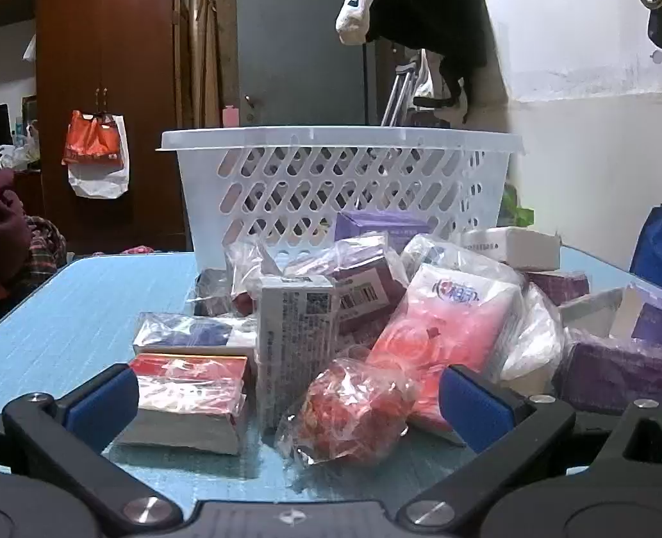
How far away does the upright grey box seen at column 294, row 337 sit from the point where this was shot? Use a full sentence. Relative to the camera, the upright grey box seen at column 294, row 337 sits at a depth of 20 cm.
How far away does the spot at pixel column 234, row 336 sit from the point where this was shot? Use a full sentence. Relative to the camera, the spot at pixel column 234, row 336 sits at a depth of 23 cm.
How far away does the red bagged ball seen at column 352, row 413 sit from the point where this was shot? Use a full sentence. Relative to the camera, the red bagged ball seen at column 352, row 413 sits at a depth of 17 cm.
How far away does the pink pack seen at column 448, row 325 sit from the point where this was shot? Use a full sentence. Relative to the camera, the pink pack seen at column 448, row 325 sits at a depth of 20 cm.
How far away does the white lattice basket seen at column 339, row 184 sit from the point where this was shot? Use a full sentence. Relative to the camera, the white lattice basket seen at column 339, row 184 sits at a depth of 33 cm.
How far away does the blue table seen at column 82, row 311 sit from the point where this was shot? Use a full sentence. Relative to the camera, the blue table seen at column 82, row 311 sits at a depth of 32 cm.
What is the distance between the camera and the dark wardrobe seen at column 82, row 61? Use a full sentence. The camera depth at the dark wardrobe seen at column 82, row 61 is 206 cm.
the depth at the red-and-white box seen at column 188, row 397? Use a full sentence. The distance from the camera to the red-and-white box seen at column 188, row 397 comes out to 18 cm.
